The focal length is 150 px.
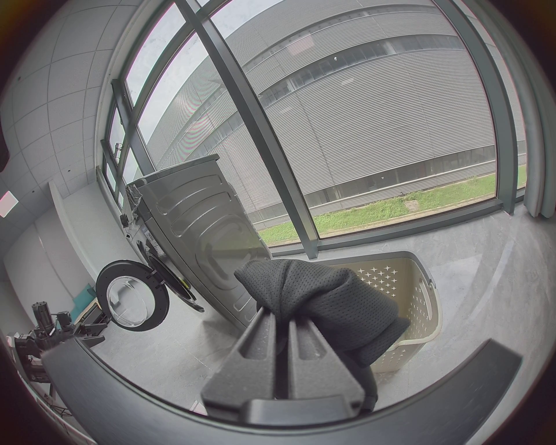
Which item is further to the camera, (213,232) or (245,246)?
(245,246)

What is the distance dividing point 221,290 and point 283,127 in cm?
91.8

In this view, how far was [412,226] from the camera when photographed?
753 millimetres

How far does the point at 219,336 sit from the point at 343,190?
3.884 ft

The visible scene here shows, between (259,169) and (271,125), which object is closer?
(271,125)

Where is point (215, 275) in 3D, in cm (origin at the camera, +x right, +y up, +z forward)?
(-23.1, -19.4, 50.3)

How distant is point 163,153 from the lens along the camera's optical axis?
126.8 centimetres

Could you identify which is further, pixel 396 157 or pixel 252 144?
pixel 252 144

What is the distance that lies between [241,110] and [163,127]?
1053 millimetres

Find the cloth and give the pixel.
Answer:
(319,295)

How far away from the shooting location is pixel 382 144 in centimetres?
67.4

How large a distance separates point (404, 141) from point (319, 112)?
50.0 centimetres

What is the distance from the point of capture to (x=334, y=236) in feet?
3.492

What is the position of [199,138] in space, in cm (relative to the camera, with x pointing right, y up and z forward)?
(-63.1, 66.9, 102.5)

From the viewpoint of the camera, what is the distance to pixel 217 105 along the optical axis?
32.91 inches

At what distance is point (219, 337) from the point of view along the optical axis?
724 mm

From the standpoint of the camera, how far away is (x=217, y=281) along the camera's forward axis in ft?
1.645

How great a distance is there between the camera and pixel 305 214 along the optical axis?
100.3 centimetres
